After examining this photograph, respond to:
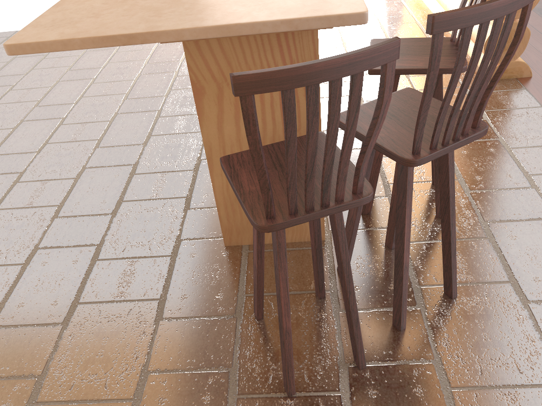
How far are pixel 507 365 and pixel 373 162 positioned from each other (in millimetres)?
1112

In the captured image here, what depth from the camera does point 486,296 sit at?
2.14 m

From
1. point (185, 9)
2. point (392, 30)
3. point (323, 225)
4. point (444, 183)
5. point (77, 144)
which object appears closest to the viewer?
point (185, 9)

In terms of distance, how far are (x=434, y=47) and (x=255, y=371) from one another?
4.54 feet

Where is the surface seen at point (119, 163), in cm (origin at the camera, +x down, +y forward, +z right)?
(-28, 335, -106)

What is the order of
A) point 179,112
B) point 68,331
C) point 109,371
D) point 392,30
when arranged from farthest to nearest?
point 392,30
point 179,112
point 68,331
point 109,371

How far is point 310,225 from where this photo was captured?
6.18 feet

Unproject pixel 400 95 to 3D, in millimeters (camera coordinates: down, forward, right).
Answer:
(-428, 1897, 515)

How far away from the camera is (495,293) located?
214cm

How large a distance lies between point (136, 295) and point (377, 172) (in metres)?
1.37

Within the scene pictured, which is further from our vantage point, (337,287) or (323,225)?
(323,225)

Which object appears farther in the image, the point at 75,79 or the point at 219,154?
the point at 75,79

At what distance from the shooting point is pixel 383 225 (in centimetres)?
258

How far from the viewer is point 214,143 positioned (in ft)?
7.14

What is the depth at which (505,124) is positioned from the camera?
3.28 m

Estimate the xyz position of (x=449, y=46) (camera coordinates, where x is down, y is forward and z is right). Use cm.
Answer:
(-74, 225, 84)

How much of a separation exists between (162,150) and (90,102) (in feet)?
4.12

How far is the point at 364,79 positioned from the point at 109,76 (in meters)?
2.45

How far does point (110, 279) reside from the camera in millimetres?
2450

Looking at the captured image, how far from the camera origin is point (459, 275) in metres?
2.25

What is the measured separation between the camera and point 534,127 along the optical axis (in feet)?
10.5

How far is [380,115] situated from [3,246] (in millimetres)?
2413

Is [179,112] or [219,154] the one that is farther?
[179,112]
